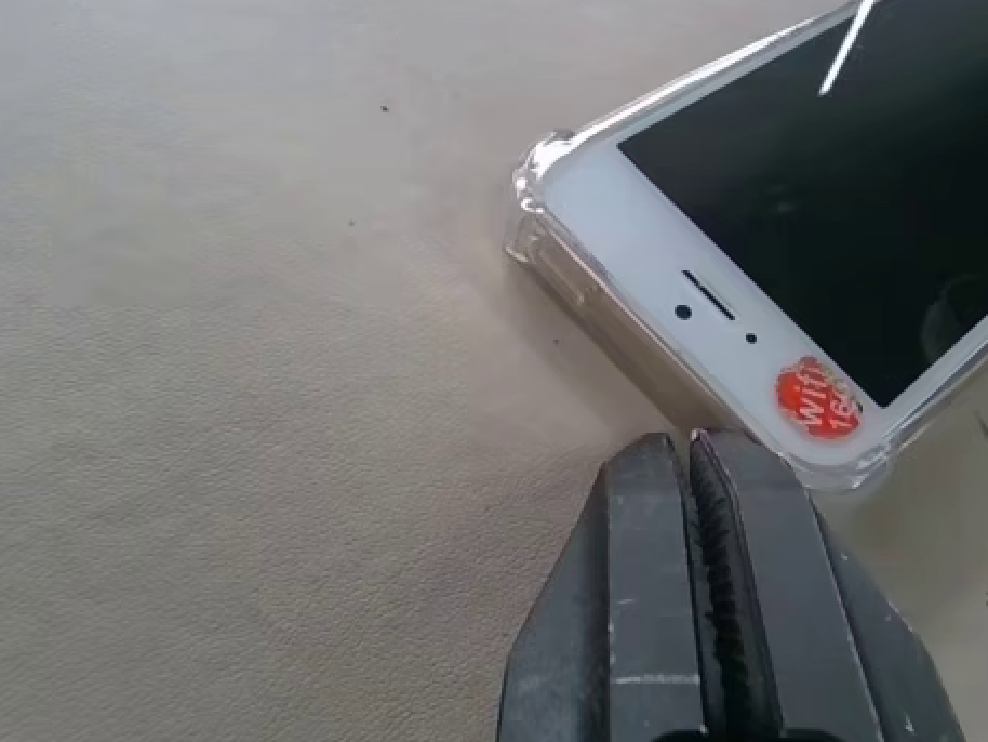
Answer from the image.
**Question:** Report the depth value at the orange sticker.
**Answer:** 10.6 cm

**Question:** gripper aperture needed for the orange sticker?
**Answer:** 1.1 cm

